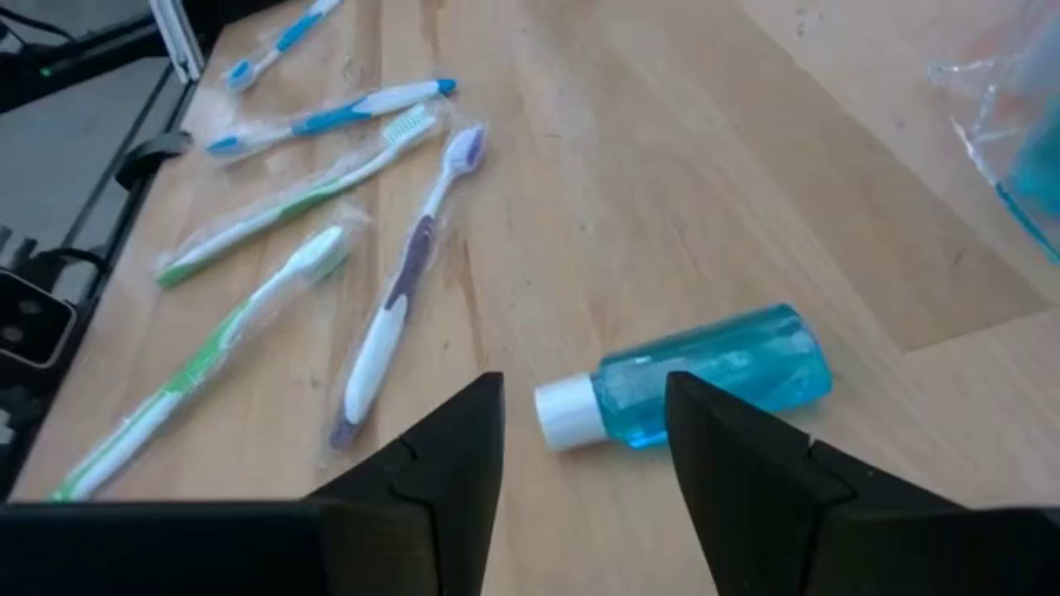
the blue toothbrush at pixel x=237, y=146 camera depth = 37.1 cm
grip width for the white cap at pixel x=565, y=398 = 1.9 cm
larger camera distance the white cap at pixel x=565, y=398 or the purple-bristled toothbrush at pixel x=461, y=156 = the purple-bristled toothbrush
